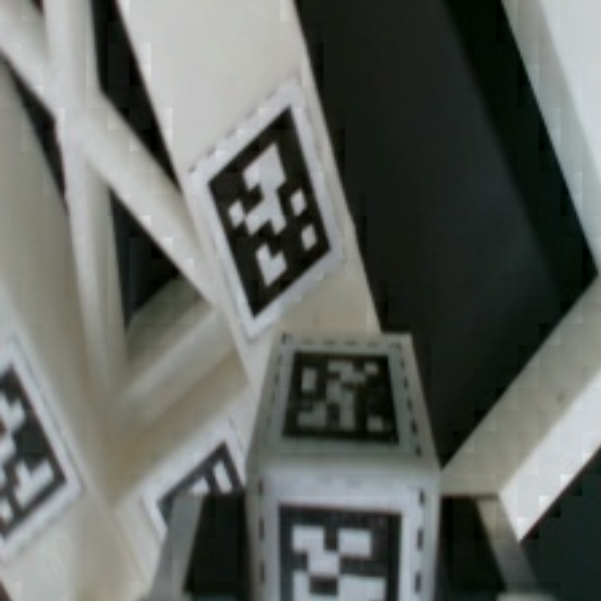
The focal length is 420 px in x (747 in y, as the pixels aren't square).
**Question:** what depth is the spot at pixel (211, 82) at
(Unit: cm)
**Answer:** 9.0cm

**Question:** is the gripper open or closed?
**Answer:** it looks closed around the pale block at the bottom, though the fingers are only partly visible.

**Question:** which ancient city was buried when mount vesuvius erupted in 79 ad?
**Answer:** pompeii was buried by the eruption, along with nearby towns like herculaneum.

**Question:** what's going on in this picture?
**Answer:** a blurry close-up shows a pale block with black and white square markers in front of a white frame that has similar markers stuck on it, with dark areas behind.

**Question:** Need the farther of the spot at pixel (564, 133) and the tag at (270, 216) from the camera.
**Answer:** The spot at pixel (564, 133)

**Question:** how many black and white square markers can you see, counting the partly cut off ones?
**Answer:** five

